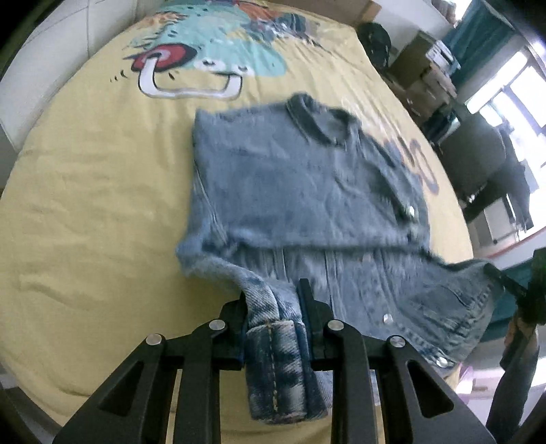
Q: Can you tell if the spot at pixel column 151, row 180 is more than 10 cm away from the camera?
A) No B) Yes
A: B) Yes
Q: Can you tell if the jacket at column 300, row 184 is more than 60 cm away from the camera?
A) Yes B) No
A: B) No
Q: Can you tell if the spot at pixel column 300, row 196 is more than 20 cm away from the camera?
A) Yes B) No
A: A) Yes
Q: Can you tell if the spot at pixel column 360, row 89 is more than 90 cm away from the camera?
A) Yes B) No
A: B) No
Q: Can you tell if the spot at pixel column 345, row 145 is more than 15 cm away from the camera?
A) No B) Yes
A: B) Yes
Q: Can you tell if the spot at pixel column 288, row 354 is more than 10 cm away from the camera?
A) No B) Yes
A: A) No
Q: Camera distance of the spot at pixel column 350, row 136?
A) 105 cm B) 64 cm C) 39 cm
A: C) 39 cm
